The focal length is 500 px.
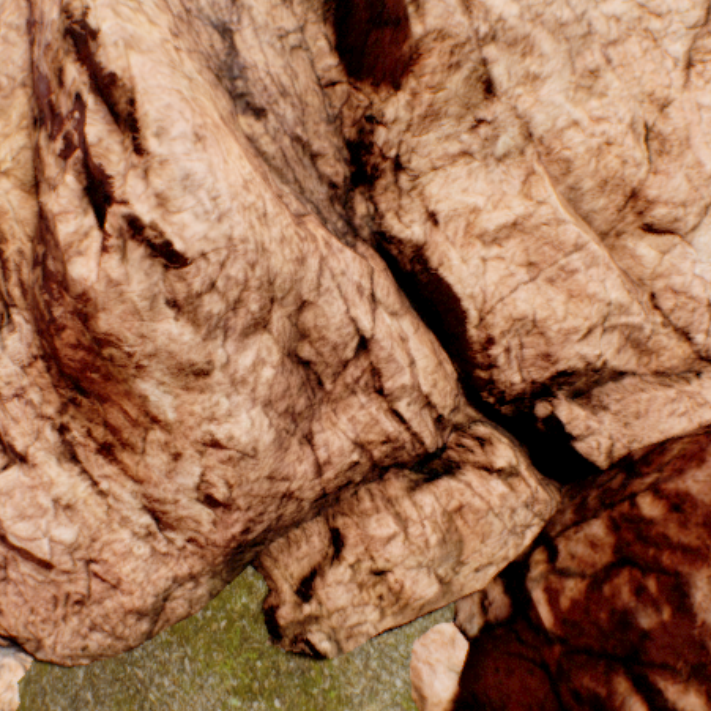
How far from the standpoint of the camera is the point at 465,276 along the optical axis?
4.92m

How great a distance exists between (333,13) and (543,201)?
2.52 metres

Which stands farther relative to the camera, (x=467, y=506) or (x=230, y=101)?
(x=467, y=506)

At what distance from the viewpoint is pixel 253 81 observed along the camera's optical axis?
178 inches

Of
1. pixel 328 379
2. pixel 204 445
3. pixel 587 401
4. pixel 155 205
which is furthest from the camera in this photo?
pixel 587 401

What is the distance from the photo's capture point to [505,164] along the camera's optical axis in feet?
16.3

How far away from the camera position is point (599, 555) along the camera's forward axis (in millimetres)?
4286

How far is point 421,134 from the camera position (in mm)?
4767

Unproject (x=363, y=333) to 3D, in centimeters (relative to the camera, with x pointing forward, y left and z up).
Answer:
(466, -6, 18)

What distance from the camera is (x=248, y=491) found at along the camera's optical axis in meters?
4.57

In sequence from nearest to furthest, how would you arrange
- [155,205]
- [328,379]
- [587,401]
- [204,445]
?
[155,205]
[204,445]
[328,379]
[587,401]

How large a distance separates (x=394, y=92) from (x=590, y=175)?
6.38ft

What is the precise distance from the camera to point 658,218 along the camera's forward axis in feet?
16.6

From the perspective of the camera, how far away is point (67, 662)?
5624 mm

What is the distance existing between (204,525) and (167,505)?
414mm

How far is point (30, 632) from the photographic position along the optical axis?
5.60 m

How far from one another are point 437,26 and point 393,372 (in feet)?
9.38

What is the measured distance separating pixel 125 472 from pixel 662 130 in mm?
5887

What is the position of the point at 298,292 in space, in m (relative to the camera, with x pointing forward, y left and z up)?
(4.34, 0.50, 0.51)

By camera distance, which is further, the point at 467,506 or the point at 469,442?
the point at 469,442

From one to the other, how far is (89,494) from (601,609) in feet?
15.6

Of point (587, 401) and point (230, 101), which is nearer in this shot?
point (230, 101)

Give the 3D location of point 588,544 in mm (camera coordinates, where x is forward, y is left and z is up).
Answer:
(4445, -2040, -1687)
